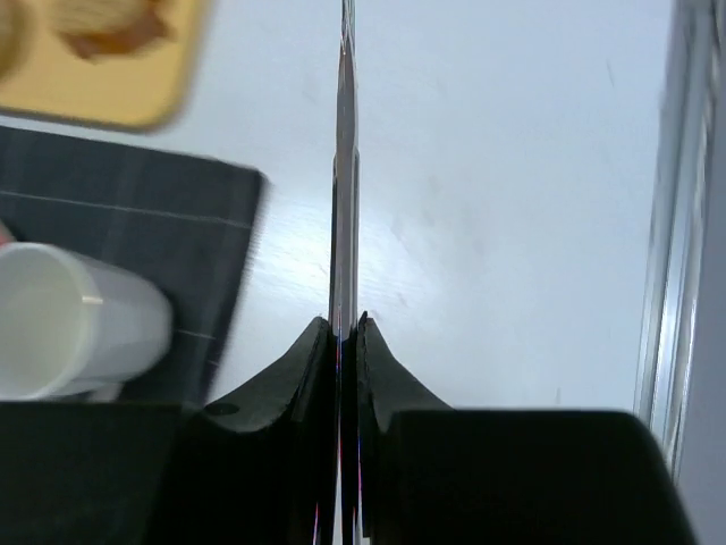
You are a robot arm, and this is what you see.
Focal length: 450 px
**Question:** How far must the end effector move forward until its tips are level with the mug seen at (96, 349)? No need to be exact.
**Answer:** 3 centimeters

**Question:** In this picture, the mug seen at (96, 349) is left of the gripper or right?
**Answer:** Left

